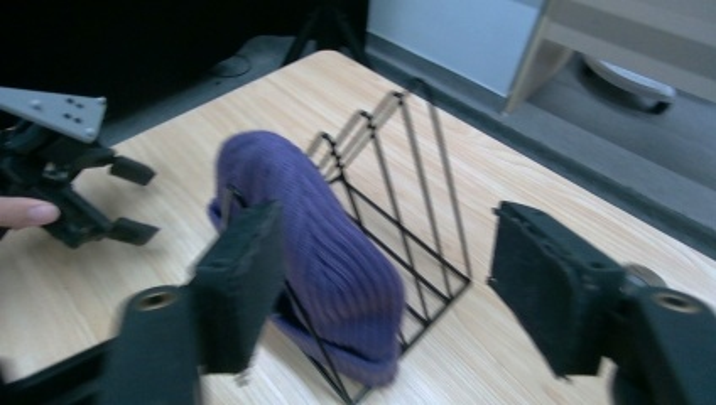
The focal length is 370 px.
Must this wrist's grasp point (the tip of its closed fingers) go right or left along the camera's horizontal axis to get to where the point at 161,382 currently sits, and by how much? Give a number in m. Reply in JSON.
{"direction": "left", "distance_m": 0.035}

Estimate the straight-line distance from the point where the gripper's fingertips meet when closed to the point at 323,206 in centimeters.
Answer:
8.7

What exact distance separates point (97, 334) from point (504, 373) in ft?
1.133

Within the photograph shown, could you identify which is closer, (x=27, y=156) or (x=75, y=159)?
(x=27, y=156)

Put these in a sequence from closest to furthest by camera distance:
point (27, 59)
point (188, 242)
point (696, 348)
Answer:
point (696, 348), point (188, 242), point (27, 59)

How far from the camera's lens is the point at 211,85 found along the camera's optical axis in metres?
1.614

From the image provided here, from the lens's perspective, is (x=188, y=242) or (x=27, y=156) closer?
(x=27, y=156)

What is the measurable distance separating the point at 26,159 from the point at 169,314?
0.326 m

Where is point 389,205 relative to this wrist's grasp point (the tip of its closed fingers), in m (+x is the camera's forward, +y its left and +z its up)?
(0.298, -0.027, 0.003)

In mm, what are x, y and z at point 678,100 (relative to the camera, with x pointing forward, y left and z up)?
(1558, -1371, 436)

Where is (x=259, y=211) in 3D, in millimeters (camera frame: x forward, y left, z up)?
(93, 25, -2)

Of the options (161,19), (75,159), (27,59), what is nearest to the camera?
(75,159)

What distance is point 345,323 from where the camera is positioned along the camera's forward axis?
8.96 inches

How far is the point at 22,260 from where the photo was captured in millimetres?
356

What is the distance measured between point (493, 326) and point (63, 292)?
39.4cm

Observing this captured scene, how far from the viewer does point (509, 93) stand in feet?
4.656

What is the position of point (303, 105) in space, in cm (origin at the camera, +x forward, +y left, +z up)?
(52.4, 7.7, 13.8)

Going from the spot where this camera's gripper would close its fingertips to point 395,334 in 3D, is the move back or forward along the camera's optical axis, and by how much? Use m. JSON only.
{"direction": "forward", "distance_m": 0.128}

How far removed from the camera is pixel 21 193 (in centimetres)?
28.5

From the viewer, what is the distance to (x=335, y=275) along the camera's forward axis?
0.198 metres

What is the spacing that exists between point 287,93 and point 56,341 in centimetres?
39.3

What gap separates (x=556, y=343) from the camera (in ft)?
0.239

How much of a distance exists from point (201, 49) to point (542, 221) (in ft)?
5.609

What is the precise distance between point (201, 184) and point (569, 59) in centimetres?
190.1

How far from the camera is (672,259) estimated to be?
377 millimetres

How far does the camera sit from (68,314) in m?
0.323

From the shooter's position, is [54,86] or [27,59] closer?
[27,59]
